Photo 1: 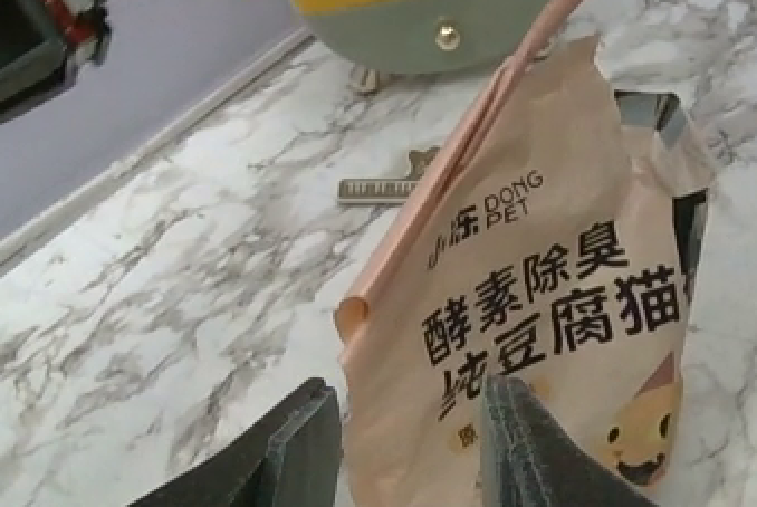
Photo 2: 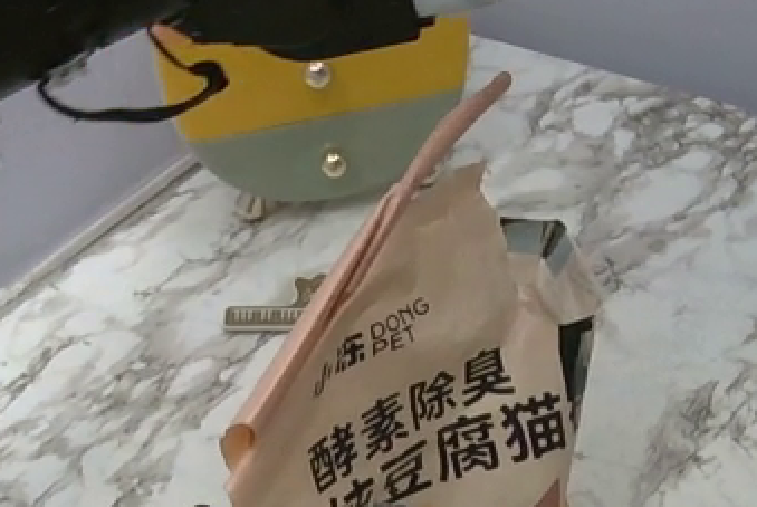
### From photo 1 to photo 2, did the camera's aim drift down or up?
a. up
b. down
a.

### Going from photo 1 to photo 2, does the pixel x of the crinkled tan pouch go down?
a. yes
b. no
a.

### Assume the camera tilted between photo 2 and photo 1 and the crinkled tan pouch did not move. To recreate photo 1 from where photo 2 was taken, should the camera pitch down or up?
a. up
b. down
b.

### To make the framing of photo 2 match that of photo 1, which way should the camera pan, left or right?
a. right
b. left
b.

